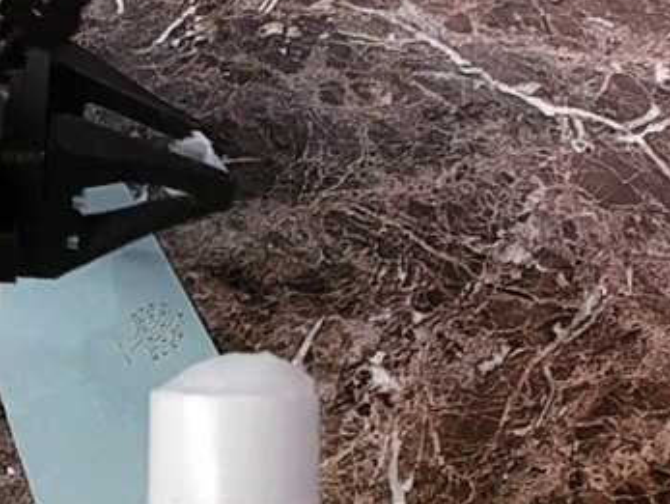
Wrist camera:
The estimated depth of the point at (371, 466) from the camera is 25.5 cm.
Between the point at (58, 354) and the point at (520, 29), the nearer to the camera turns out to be the point at (58, 354).
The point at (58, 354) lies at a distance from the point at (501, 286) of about 21.0 cm.
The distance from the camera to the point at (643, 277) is 26.9 cm.
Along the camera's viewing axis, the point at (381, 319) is 28.4 cm out.
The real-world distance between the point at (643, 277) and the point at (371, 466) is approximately 14.2 cm.
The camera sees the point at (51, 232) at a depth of 21.2 cm.
